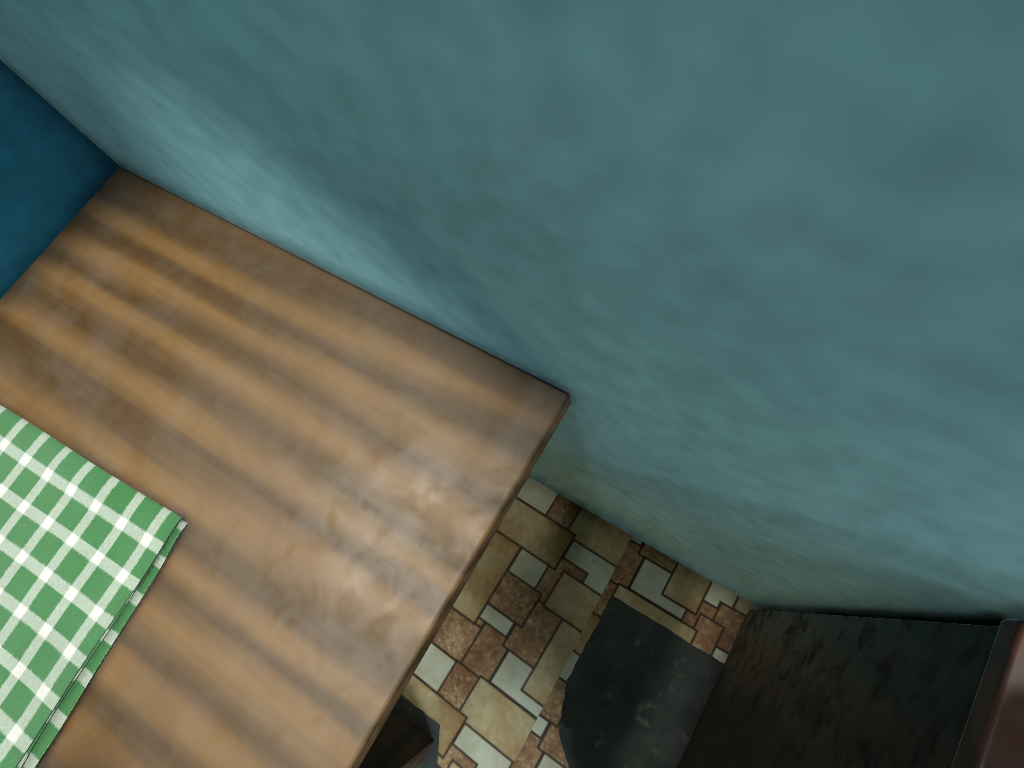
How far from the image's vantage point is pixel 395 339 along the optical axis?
534 mm

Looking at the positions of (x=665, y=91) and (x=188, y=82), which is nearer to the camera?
(x=665, y=91)

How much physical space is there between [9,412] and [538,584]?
87.8 centimetres

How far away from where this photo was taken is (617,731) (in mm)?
1031

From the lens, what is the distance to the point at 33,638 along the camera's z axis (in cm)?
48.2

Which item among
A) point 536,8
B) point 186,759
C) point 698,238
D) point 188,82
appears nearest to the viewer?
point 536,8

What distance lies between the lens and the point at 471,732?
106.6 centimetres

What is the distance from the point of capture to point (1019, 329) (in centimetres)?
17.1

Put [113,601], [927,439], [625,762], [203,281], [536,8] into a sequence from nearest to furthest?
[536,8] → [927,439] → [113,601] → [203,281] → [625,762]

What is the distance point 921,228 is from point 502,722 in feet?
3.730

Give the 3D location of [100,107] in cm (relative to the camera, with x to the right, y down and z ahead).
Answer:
(-36.2, -24.3, 50.1)

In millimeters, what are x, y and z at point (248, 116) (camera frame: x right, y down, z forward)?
(-159, -161, 343)

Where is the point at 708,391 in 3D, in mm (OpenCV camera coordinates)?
(115, 4, 332)

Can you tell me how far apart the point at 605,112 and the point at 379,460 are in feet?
1.230

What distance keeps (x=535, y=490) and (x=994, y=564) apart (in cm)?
91.5

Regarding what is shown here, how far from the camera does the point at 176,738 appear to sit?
0.440m

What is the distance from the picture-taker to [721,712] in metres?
0.904

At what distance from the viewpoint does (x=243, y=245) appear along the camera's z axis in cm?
60.3

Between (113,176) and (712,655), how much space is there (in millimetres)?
1183

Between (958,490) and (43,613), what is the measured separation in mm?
670

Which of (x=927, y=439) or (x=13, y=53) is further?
(x=13, y=53)

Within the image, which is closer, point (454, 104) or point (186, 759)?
point (454, 104)

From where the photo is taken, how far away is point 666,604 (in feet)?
3.580
